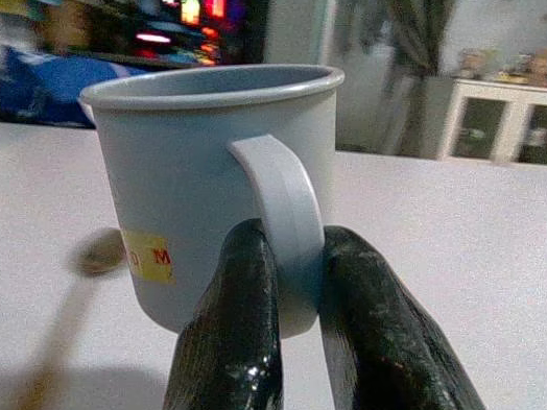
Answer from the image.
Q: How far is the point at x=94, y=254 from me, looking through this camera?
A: The camera is 28.1 cm from the point at x=94, y=254.
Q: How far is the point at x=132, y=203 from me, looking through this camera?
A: The camera is 13.2 cm from the point at x=132, y=203.
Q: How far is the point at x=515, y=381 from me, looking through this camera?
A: The camera is 22.8 cm from the point at x=515, y=381.
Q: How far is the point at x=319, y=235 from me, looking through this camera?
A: The camera is 8.6 cm from the point at x=319, y=235.
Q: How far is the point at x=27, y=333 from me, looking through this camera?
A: The camera is 20.1 cm from the point at x=27, y=333.
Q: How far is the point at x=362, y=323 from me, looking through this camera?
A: The camera is 6.4 cm from the point at x=362, y=323.
